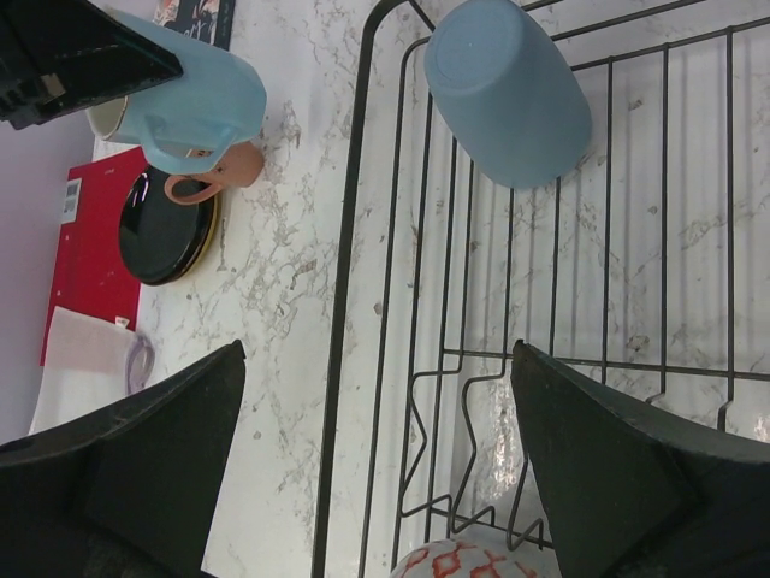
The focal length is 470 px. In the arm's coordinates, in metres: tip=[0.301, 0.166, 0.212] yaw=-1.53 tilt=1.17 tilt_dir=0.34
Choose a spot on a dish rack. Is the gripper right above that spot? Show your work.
Dish rack: pixel (621, 265)
Where the gripper would land: (547, 373)
Error right in the picture ≈ 0.052 m
Error up in the picture ≈ 0.066 m
Picture right, in the arm's axes = (cos(yaw), sin(yaw)) = (cos(-1.53), sin(-1.53)) = (0.041, -0.999)
Picture up, in the arm's axes = (-sin(yaw), cos(yaw)) = (0.999, 0.041)
Move = error right * picture right + error up * picture up = 0.052 * (0.041, -0.999) + 0.066 * (0.999, 0.041) = (0.068, -0.049) m
Target = tip + move = (0.301, 0.166) + (0.068, -0.049) = (0.369, 0.117) m
Length of the move = sqrt(0.068^2 + (-0.049)^2) = 0.084 m
Lined up (within 0.02 m)? 0.084 >= 0.02, so no
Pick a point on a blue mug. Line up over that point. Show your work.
Blue mug: pixel (509, 96)
Where the gripper would land: (547, 373)
Error right in the picture ≈ 0.024 m, after correcting for the viewing angle (in raw pixels, the point is left of the landing spot)
Error up in the picture ≈ 0.127 m
Picture right, in the arm's axes = (cos(yaw), sin(yaw)) = (cos(-1.53), sin(-1.53)) = (0.041, -0.999)
Picture up, in the arm's axes = (-sin(yaw), cos(yaw)) = (0.999, 0.041)
Move = error right * picture right + error up * picture up = 0.024 * (0.041, -0.999) + 0.127 * (0.999, 0.041) = (0.128, -0.019) m
Target = tip + move = (0.301, 0.166) + (0.128, -0.019) = (0.429, 0.147) m
Length of the move = sqrt(0.128^2 + (-0.019)^2) = 0.129 m
Lined up before moving (within 0.02 m)? 0.129 >= 0.02, so no
